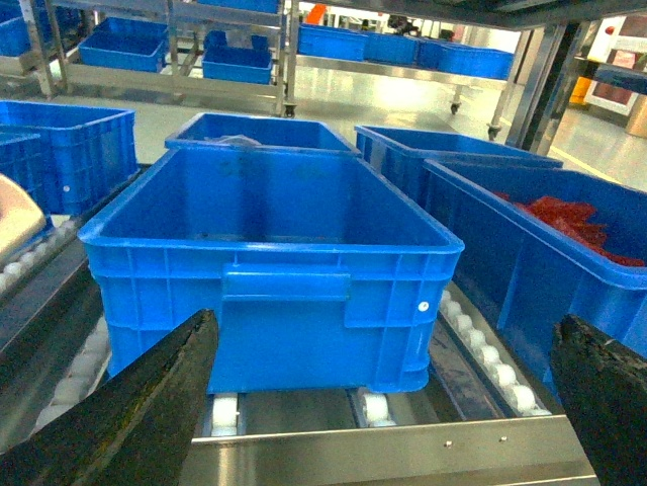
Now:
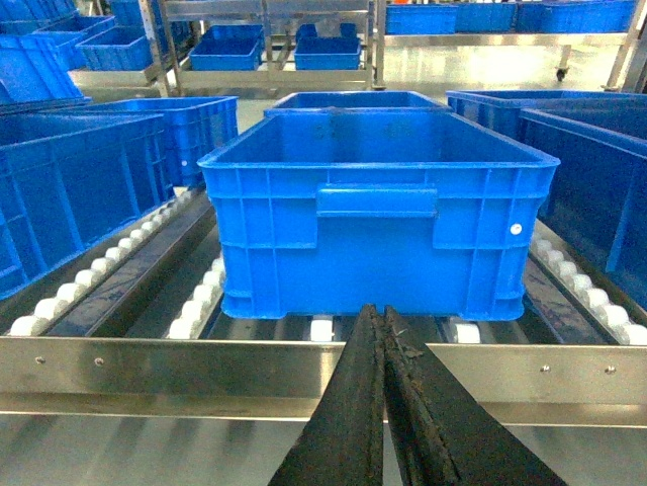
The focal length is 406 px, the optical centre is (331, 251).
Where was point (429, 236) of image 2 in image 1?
[340, 315]
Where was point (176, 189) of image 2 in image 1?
[55, 219]
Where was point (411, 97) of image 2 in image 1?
[322, 130]
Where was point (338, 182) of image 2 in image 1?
[246, 262]
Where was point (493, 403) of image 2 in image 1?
[399, 478]
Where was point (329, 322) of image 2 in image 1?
[233, 400]
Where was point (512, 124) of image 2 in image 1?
[416, 172]
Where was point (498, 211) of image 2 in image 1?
[408, 290]
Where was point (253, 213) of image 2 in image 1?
[147, 292]
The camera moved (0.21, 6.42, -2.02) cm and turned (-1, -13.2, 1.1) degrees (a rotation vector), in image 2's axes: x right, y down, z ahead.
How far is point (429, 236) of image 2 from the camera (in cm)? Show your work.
Same point in image 1: (340, 315)
Lens distortion: small
Corrected for the turn = (340, 315) rotated by (1, 13.2, -1.1) degrees = (437, 309)
Shift in y = 309 - 236 = 73 px
Pixels from centre = 309 - 251 = 58 px
Depth = (focal length * move down - pixels from centre * move ahead) / shift = (406 * 6.42 - 58 * (-2.02)) / 73 = (2606.52 - (-117.16)) / 73 = 2723.68 / 73 = 37.3 cm
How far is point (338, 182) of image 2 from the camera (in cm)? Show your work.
Same point in image 1: (246, 262)
Lens distortion: small
Corrected for the turn = (246, 262) rotated by (1, 13.2, -1.1) degrees = (341, 255)
Shift in y = 255 - 182 = 73 px
Pixels from centre = 255 - 251 = 4 px
Depth = (focal length * move down - pixels from centre * move ahead) / shift = (406 * 6.42 - 4 * (-2.02)) / 73 = (2606.52 - (-8.08)) / 73 = 2614.6 / 73 = 35.8 cm
